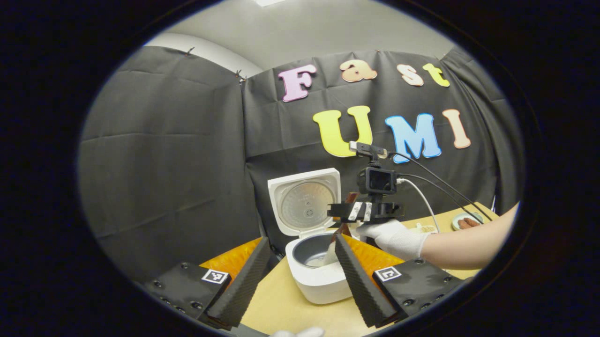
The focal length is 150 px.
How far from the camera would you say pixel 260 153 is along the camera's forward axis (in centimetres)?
101.5

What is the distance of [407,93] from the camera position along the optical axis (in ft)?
2.302

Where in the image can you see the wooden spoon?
(344, 229)

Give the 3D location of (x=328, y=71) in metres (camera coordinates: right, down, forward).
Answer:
(0.201, -0.822, 0.852)

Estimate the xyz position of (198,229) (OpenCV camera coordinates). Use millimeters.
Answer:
(-538, 354, 600)

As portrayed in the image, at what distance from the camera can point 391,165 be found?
0.791 meters

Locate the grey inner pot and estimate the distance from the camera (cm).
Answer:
[309, 250], 54.1 cm

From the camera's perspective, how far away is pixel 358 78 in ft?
2.628

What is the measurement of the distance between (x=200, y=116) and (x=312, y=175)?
0.776 m

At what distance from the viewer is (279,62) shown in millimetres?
1965

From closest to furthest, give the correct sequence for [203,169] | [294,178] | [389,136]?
1. [294,178]
2. [203,169]
3. [389,136]

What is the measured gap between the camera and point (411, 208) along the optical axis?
0.753m

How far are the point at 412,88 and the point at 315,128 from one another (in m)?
0.823

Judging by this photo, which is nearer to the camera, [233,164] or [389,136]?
[389,136]

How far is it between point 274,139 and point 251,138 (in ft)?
0.632

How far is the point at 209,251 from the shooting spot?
0.604 metres

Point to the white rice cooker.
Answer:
[318, 283]

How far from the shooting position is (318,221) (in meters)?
0.582

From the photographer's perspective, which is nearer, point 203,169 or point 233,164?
point 203,169

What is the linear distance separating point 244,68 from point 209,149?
76.54 inches
